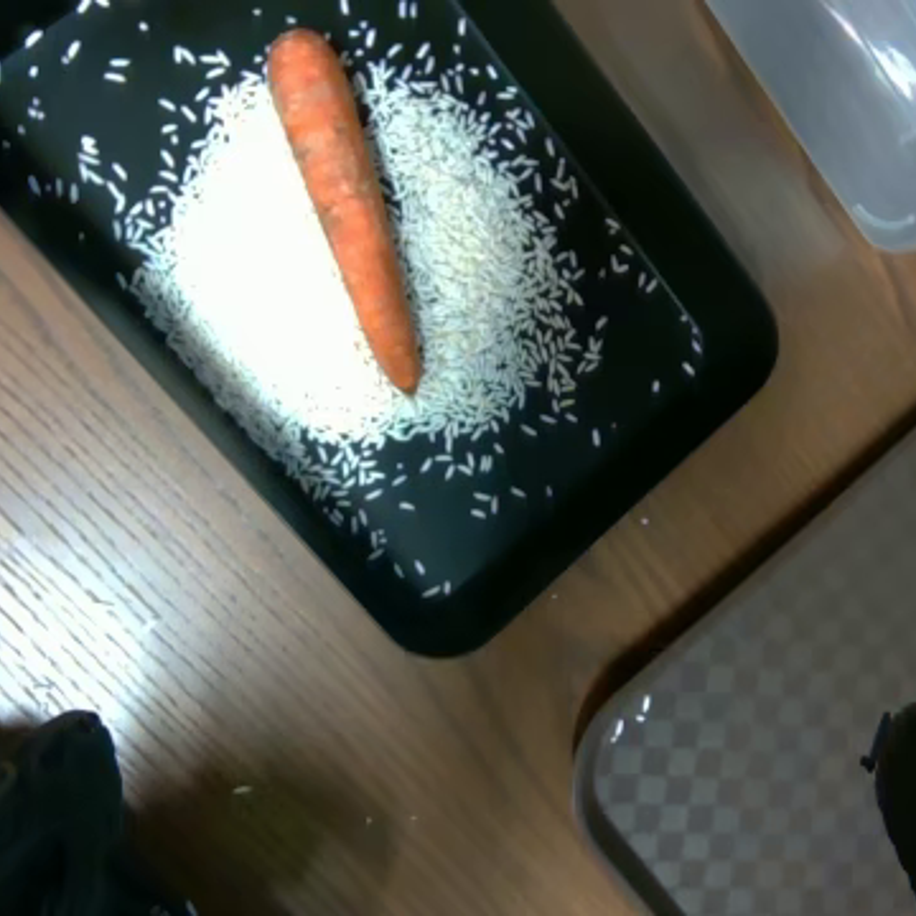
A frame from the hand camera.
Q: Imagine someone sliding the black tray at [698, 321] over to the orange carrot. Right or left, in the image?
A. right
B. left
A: B
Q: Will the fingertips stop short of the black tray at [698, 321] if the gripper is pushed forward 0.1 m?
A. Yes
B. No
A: A
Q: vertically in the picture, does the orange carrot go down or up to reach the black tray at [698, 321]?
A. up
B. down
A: B
